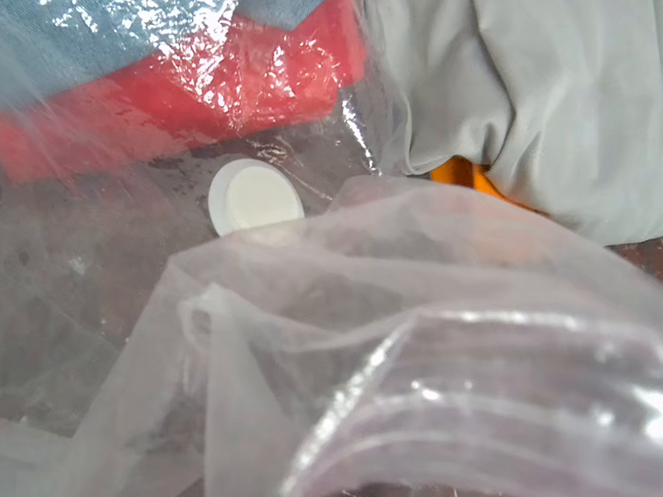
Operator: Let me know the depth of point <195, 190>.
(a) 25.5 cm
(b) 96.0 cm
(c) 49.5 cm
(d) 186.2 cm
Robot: a
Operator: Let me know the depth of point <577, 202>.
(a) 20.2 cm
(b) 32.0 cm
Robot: b
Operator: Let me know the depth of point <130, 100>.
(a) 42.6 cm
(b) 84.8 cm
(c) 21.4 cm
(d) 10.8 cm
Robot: c
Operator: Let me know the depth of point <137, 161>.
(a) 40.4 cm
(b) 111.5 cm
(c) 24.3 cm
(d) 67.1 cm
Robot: c
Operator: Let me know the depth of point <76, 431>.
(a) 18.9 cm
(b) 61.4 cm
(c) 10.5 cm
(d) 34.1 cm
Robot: a
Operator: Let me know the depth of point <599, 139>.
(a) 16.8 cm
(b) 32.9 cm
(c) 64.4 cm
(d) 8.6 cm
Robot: b
